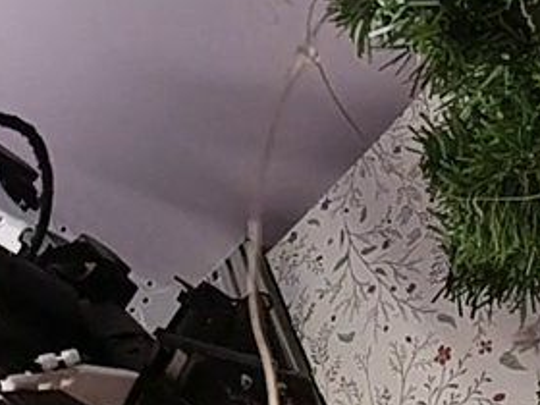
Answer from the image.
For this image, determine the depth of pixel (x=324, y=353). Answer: about 0.717 m
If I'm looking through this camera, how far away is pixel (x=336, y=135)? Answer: about 0.935 m
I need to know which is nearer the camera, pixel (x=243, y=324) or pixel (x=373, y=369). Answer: pixel (x=373, y=369)
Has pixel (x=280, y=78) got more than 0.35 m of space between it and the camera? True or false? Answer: true
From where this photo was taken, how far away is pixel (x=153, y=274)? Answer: about 0.972 m
